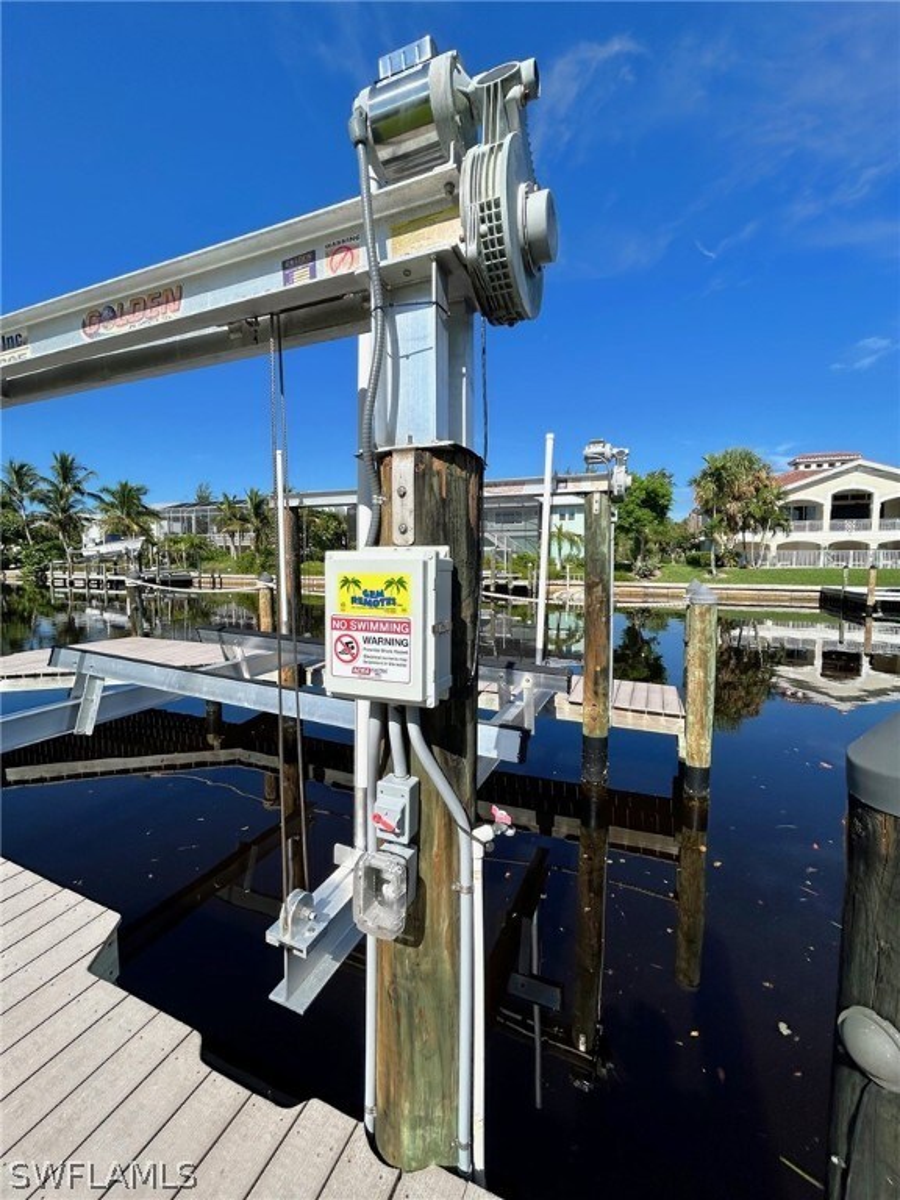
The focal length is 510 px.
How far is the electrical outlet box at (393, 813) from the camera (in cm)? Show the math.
Edge pixels: (398, 775), (393, 843)
Actual size ~ 22.7 cm
Apparent size = sqrt((398 - 393)**2 + (843 - 775)**2) = 68 px
Distance = focal length * actual size / apparent size = 510 * 22.7 / 68 = 170.2 cm
